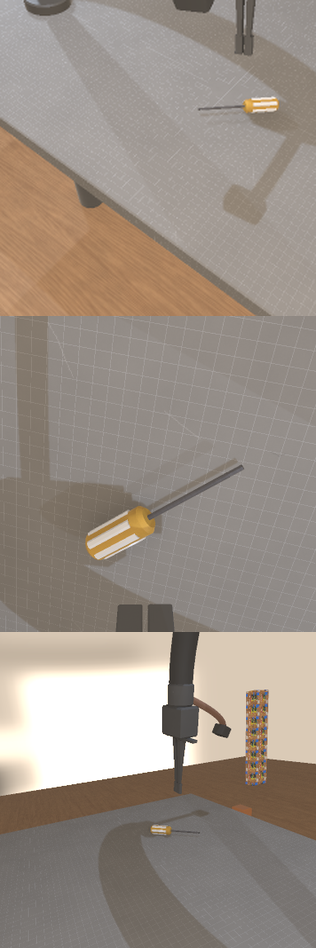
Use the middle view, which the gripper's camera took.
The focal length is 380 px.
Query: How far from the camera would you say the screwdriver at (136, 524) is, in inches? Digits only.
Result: 9.4
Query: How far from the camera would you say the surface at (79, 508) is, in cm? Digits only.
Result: 26.7
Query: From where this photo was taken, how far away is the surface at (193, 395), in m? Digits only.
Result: 0.221
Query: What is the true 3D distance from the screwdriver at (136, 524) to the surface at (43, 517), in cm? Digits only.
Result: 7.9
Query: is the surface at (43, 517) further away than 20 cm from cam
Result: yes
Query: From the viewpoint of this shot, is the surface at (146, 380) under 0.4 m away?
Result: yes
